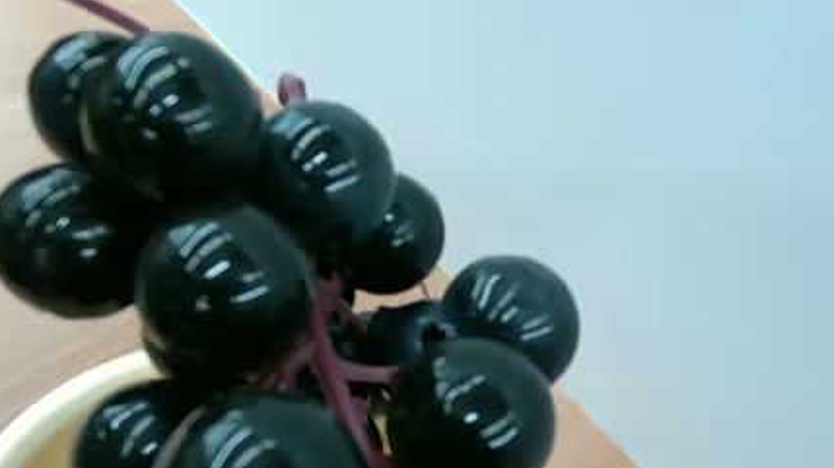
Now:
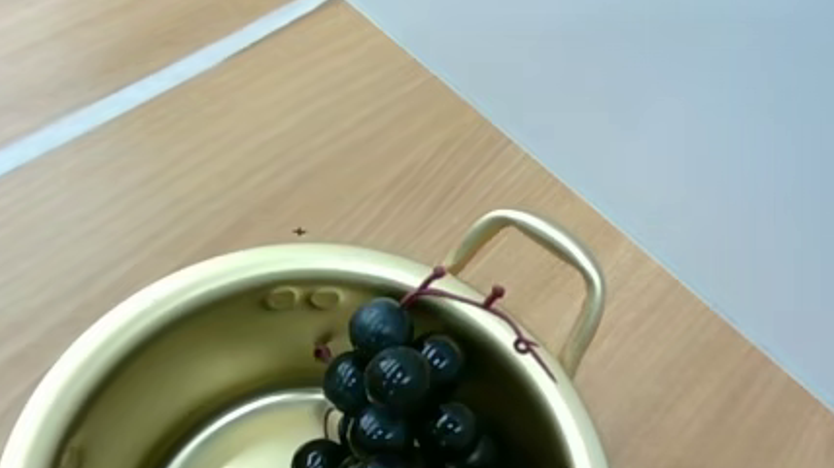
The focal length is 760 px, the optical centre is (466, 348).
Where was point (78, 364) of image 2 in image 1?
[39, 423]
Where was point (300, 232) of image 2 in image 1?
hidden
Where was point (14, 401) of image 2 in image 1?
out of view
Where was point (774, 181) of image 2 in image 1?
[659, 326]
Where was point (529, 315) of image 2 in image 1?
hidden
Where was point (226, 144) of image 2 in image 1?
hidden
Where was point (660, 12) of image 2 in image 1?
[572, 180]
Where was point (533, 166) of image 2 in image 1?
hidden
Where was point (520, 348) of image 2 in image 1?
moved
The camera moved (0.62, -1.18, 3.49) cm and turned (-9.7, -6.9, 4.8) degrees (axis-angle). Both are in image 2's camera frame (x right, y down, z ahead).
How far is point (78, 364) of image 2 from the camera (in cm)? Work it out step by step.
Same point in image 1: (39, 423)
Lens distortion: small
Without the rotation = (39, 423) rotated by (9.7, 6.9, -4.8) degrees = (156, 323)
Shift in x = 156 - 78 = 78 px
Pixels from centre = 156 - 466 = -310 px
Depth = (focal length * move right - pixels from centre * move ahead) / shift = (760 * 0.62 - (-310) * 3.49) / 78 = (471.2 - (-1081.9)) / 78 = 1553.1 / 78 = 19.9 cm
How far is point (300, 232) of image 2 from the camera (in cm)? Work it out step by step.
Same point in image 1: hidden, so can't triangulate
Depth ~ 32.6 cm
